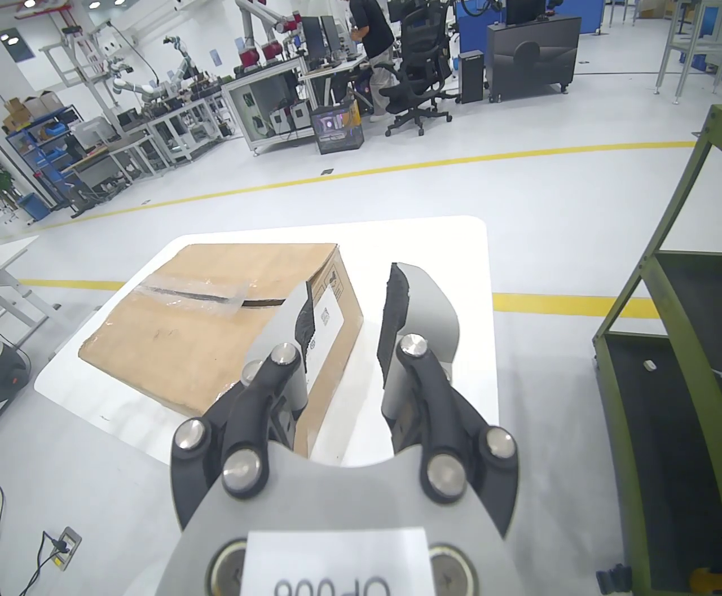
The distance between the lens and the box near (x=214, y=321) is 0.31 meters.
In camera coordinates, the point at (x=174, y=302) has a depth of 0.36 meters.
The distance separating the box near (x=214, y=321) and the point at (x=585, y=15) is roughly 6.74 meters.
The point at (x=144, y=147) appears at a camera distance of 4.51 meters.
As the crow flies, the point at (x=555, y=143) to the point at (x=185, y=155) is 5.21 meters.
The real-world distance between the point at (x=337, y=514) and the point at (x=302, y=134) is approximately 3.94 meters.
The range from the camera to the point at (x=302, y=134) is 3.41 meters.
